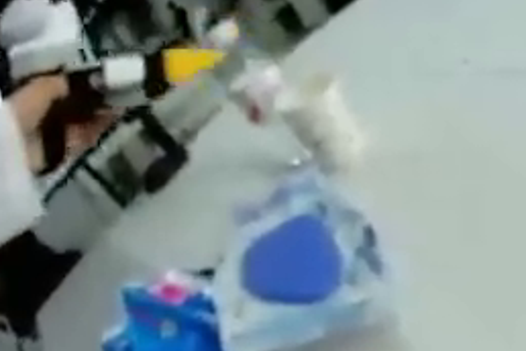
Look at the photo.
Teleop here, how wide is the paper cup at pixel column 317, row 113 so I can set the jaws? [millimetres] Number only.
57
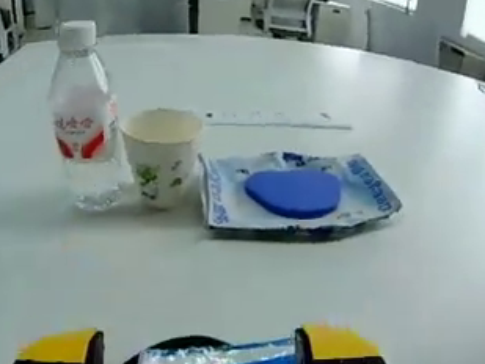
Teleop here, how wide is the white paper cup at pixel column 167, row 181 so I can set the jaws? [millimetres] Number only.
62
